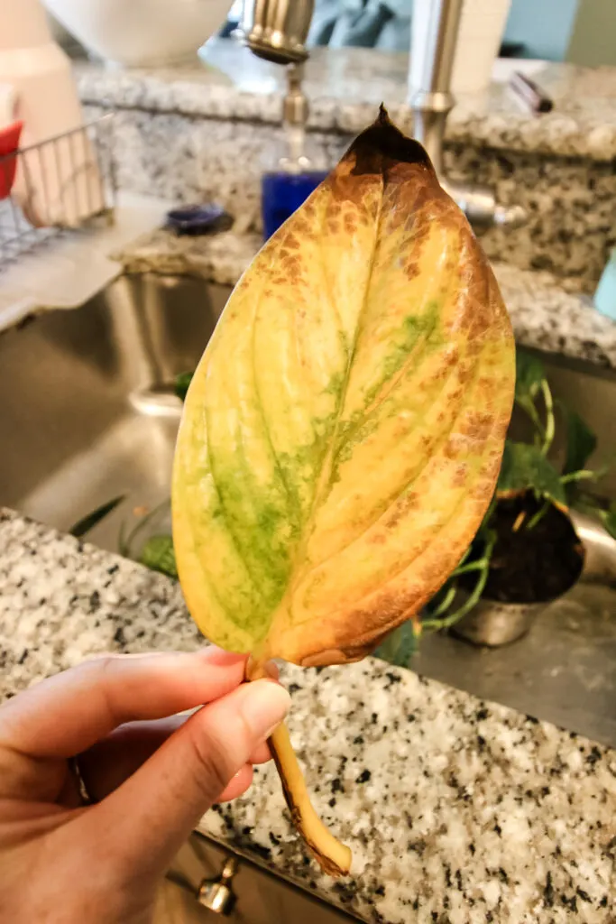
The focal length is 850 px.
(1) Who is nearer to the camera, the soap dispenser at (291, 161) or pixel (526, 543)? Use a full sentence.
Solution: Comparing how far the soap dispenser at (291, 161) and pixel (526, 543) are from the camera, the nearer is pixel (526, 543).
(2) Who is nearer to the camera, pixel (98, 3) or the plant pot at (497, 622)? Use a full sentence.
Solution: Comparing how far pixel (98, 3) and the plant pot at (497, 622) are from the camera, the nearer is the plant pot at (497, 622).
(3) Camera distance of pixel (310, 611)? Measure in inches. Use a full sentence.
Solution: Looking through the camera, pixel (310, 611) is about 12 in away.
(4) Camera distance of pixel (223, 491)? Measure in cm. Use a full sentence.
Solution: Seen from the camera, pixel (223, 491) lies at a depth of 29 cm.
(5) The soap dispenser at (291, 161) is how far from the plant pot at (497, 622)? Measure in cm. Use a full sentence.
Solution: A straight line from the plant pot at (497, 622) to the soap dispenser at (291, 161) would be 38 cm long.
